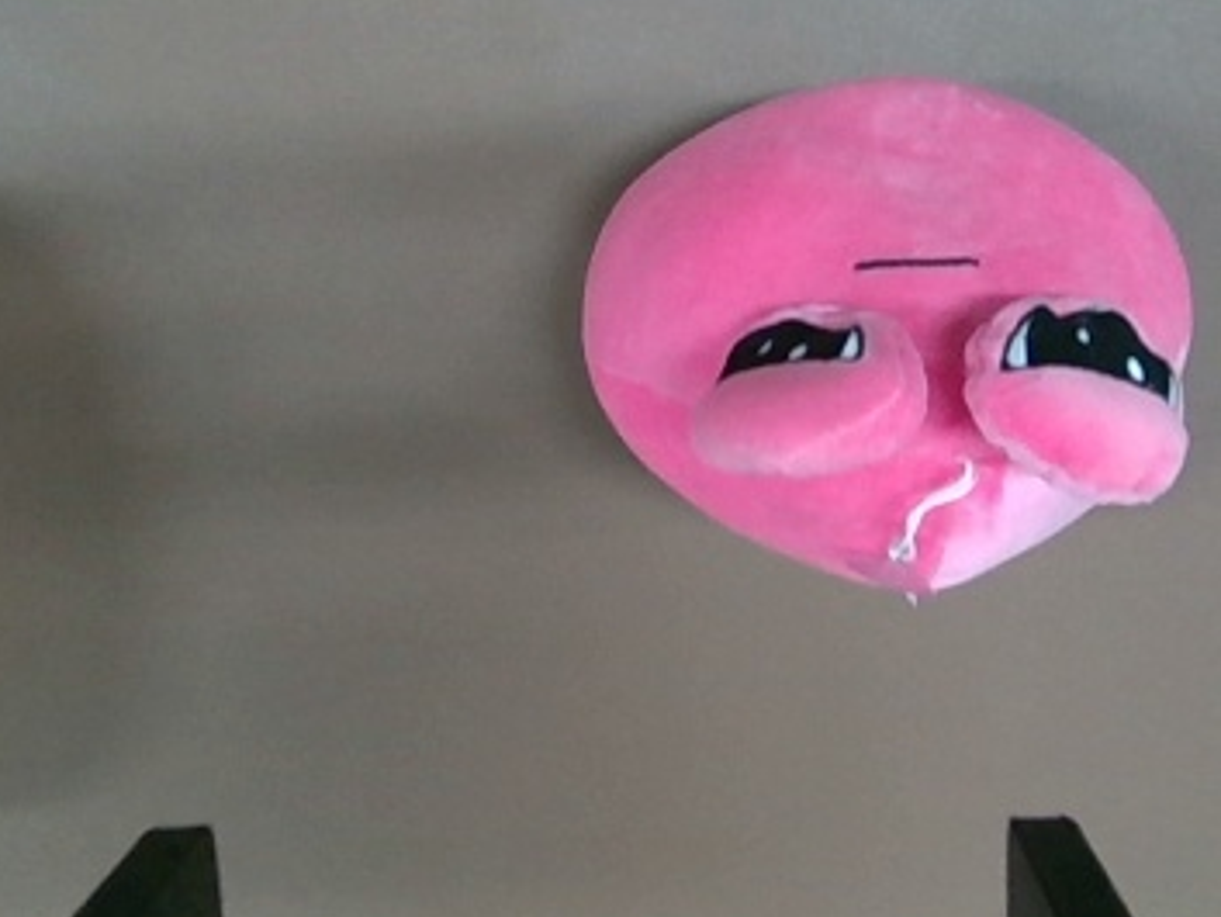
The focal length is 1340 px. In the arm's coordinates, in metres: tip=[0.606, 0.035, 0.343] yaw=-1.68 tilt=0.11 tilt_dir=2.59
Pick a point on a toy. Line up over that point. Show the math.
Toy: at (890, 320)
Going straight down, the gripper lands at: (688, 440)
Error right in the image: about 0.052 m
Error up in the image: about 0.028 m
Image right, in the arm's axes = (cos(yaw), sin(yaw)) = (cos(-1.68), sin(-1.68)) = (-0.109, -0.994)
Image up, in the arm's axes = (-sin(yaw), cos(yaw)) = (0.994, -0.109)
Move = error right * image right + error up * image up = 0.052 * (-0.109, -0.994) + 0.028 * (0.994, -0.109) = (0.022, -0.055) m
Goal = tip + move = (0.606, 0.035) + (0.022, -0.055) = (0.628, -0.020) m
Distance to move = sqrt(0.022^2 + (-0.055)^2) = 0.059 m
Lined up before moving (within 0.02 m)? 0.059 >= 0.02, so no
